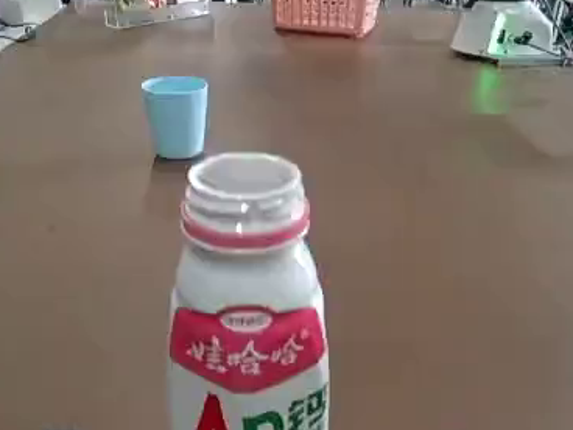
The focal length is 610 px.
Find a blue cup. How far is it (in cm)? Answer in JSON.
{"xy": [175, 98], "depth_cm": 67.6}
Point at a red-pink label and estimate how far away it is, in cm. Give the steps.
Location: (248, 348)
Edge pixels: (170, 350), (324, 350)
Size in pixels = 324 − 170 = 154 px
Physical size ≈ 5.2 cm
Depth = focal length × physical size / size in pixels = 610 × 5.2 / 154 = 20.6 cm
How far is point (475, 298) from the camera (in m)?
0.482
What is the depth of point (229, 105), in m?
0.914
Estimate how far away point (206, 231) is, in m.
0.181
